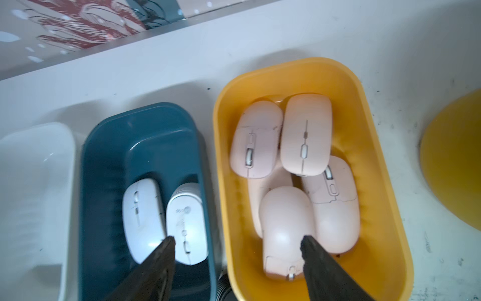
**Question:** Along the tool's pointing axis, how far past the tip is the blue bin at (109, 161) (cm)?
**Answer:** ~15.4 cm

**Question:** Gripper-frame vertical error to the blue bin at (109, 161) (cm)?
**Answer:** Down 4.1 cm

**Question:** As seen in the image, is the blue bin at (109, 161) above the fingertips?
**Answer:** Yes

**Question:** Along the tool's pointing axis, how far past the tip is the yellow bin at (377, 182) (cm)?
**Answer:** ~7.4 cm

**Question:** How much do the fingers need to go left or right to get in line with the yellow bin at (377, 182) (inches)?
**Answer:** Right 5.3 in

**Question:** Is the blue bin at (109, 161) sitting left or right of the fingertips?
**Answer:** Left

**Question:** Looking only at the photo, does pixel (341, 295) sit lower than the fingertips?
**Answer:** Yes

